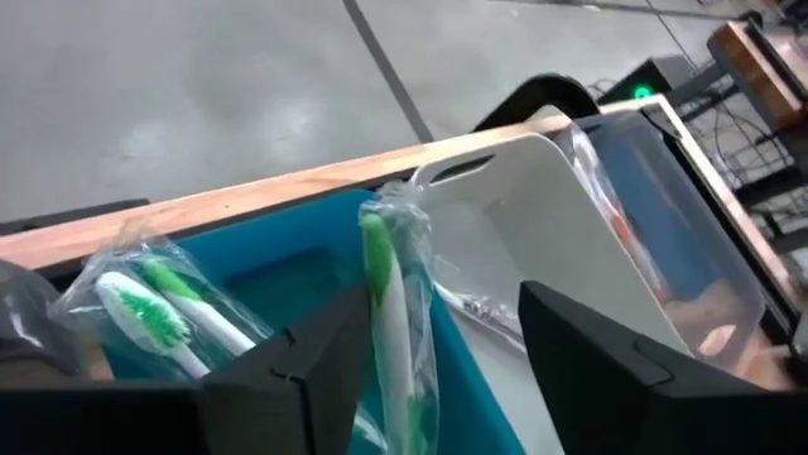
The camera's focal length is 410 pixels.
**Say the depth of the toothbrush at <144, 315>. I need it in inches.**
Roughly 4.8 inches.

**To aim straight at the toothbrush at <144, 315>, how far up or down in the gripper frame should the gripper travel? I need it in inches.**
Estimate: 0.4 inches down.

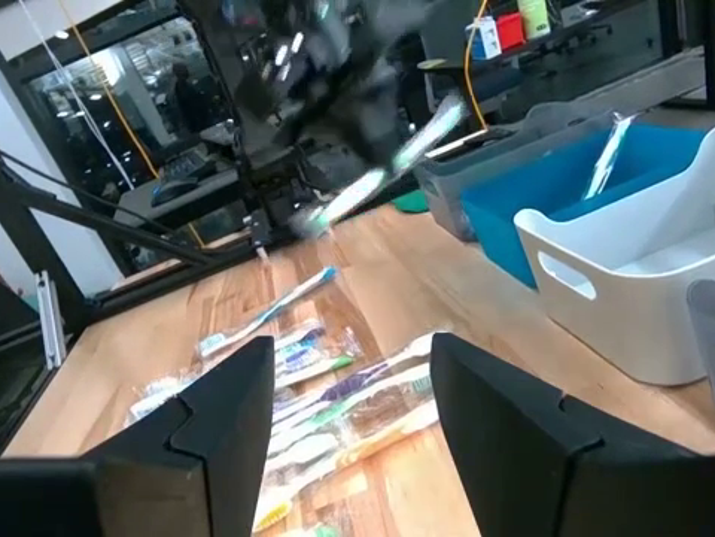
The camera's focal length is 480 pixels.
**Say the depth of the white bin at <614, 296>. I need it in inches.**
Roughly 10.4 inches.

